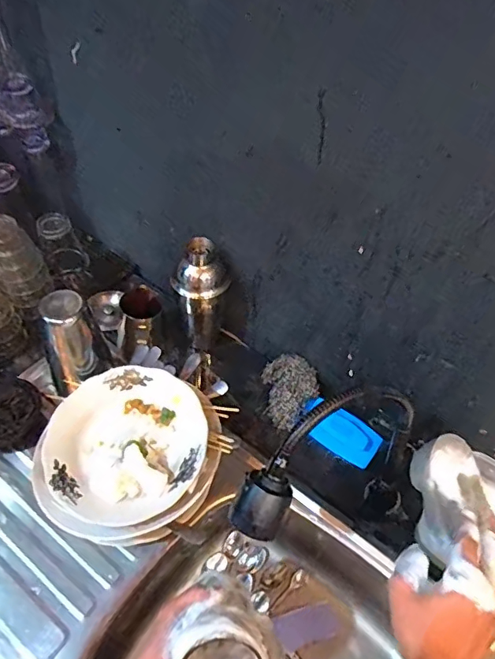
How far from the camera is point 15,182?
79.8 centimetres

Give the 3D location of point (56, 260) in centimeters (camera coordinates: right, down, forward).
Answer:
(-31.3, -11.2, 81.2)

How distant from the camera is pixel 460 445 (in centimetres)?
56.9

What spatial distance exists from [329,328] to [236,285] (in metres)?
0.160

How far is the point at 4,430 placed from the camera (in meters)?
0.658

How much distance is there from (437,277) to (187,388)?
0.307 meters

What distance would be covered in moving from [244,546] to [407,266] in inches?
17.98

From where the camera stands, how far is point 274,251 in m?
0.653

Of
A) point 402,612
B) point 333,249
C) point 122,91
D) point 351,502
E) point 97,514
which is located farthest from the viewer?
point 122,91

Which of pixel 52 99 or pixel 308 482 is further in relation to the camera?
pixel 52 99

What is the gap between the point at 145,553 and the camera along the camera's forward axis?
23.52 inches

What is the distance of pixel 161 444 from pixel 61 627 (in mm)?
225

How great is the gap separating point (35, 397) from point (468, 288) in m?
0.579

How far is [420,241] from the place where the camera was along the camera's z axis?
0.500m

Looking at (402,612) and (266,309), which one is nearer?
(402,612)

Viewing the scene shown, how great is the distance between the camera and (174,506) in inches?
20.53

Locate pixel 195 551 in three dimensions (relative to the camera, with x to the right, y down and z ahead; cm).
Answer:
(-7.3, 31.6, 69.1)

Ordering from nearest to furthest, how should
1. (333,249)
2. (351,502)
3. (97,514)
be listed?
(97,514) < (333,249) < (351,502)

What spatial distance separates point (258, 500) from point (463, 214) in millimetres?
318

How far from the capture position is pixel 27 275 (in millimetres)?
723

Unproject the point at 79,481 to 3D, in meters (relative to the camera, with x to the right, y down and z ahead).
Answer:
(-0.187, 0.169, 0.543)

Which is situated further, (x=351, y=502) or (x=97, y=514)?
(x=351, y=502)

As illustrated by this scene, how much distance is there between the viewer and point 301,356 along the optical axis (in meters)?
0.745
